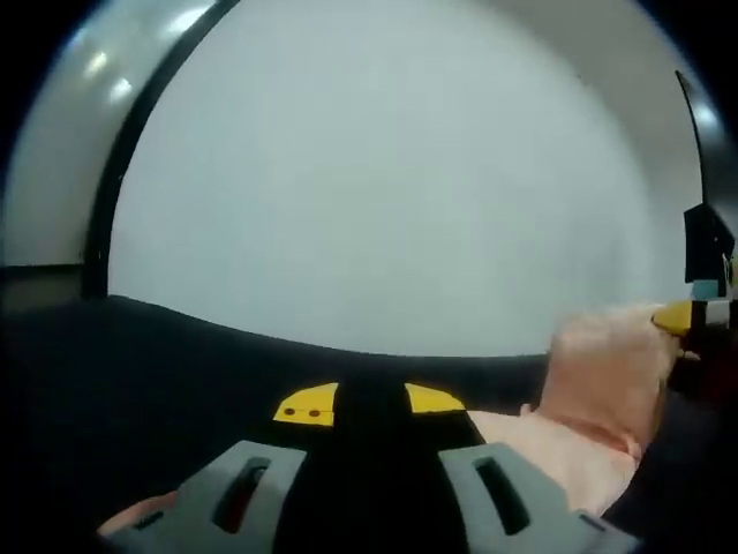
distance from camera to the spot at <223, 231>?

Along the camera's viewing axis, the spot at <223, 231> is 380 mm out.

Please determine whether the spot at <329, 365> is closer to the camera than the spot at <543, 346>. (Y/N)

Y

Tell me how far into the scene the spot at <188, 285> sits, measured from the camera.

The spot at <188, 285> appears at a camera distance of 368 mm.

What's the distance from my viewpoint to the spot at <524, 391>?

Relative to the camera, the spot at <524, 391> sits at a depth of 314 mm.

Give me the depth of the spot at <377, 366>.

The distance from the camera to the spot at <377, 366> is 381 mm.

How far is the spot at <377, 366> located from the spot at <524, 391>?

Going straight from the spot at <377, 366> to the spot at <524, 391> covers 253 mm.

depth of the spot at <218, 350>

The distance from the camera to the spot at <218, 350> is 288 mm.

